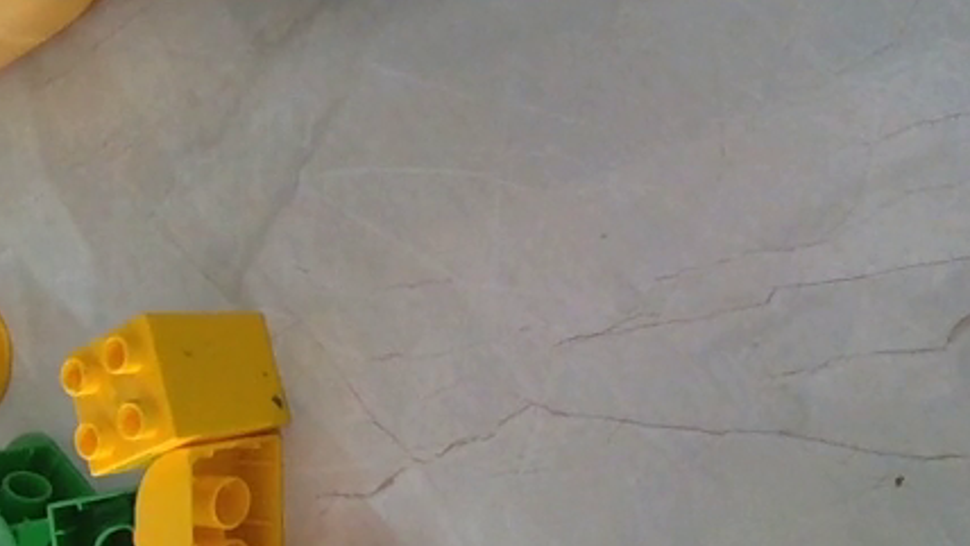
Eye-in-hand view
Input: Is the yellow lego @ (162, 384) closer to the left or right edge of the photo?
[A] left [B] right
Output: A
Input: Pulling the yellow lego @ (162, 384) toward the side edge of the photo it's closest to: left or right?
[A] left [B] right
Output: A
